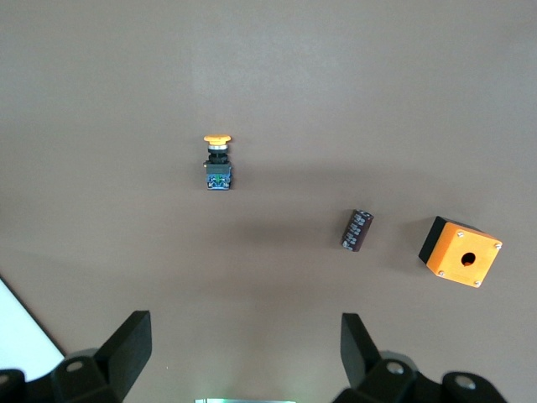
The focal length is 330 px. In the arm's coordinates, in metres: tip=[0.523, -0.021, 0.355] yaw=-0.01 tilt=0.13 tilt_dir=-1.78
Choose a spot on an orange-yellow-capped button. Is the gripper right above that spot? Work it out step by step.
Orange-yellow-capped button: at (219, 162)
Where the gripper would land: (267, 187)
Offset right in the image ≈ -0.069 m
Offset up in the image ≈ 0.042 m
Image right, in the arm's axes = (cos(yaw), sin(yaw)) = (cos(-0.01), sin(-0.01)) = (1.000, -0.010)
Image up, in the arm's axes = (-sin(yaw), cos(yaw)) = (0.010, 1.000)
Move = offset right × image right + offset up × image up = -0.069 × (1.000, -0.010) + 0.042 × (0.010, 1.000) = (-0.069, 0.043) m
New position = tip + move = (0.523, -0.021) + (-0.069, 0.043) = (0.454, 0.022) m
Distance to move = √((-0.069)² + 0.043²) = 0.081 m
Lined up (within 0.02 m)? 0.081 ≥ 0.02, so no
